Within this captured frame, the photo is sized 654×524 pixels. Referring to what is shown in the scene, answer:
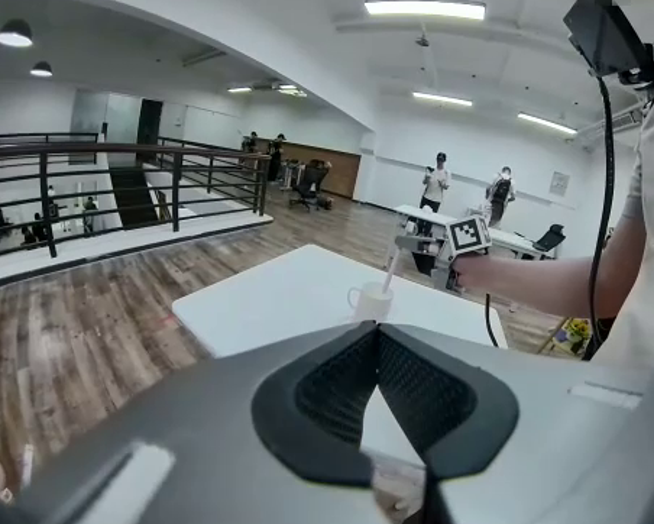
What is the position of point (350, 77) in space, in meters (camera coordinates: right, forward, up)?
(0.304, 3.253, 3.497)

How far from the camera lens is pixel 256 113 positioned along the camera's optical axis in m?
6.11

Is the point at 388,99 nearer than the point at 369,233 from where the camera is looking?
No

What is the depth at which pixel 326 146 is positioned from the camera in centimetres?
572.7

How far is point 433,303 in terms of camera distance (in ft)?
2.25

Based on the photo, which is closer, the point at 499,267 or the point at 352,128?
the point at 499,267

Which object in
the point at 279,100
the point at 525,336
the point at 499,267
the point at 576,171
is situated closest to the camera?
the point at 499,267

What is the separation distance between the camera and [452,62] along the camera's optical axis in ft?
7.80

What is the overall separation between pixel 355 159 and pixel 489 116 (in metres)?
3.61

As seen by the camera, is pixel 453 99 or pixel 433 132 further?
pixel 433 132

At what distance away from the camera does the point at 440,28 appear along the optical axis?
1616 millimetres

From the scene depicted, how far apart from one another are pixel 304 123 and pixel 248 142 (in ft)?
5.83

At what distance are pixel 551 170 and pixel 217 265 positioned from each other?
20.415 ft

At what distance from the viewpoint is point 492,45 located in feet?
5.04

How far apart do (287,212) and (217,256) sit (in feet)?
6.62

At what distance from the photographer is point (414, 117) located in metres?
4.23

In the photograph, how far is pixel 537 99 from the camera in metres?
2.05

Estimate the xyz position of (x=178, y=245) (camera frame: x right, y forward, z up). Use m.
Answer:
(-1.595, 2.227, 0.122)

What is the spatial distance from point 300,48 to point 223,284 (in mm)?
3313

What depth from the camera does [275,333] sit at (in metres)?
0.50

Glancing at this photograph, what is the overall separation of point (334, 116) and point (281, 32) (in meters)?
3.78

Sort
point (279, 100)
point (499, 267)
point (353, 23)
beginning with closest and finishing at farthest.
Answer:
point (499, 267), point (353, 23), point (279, 100)

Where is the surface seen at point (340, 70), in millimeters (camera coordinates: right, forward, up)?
(86, 2967, 3353)
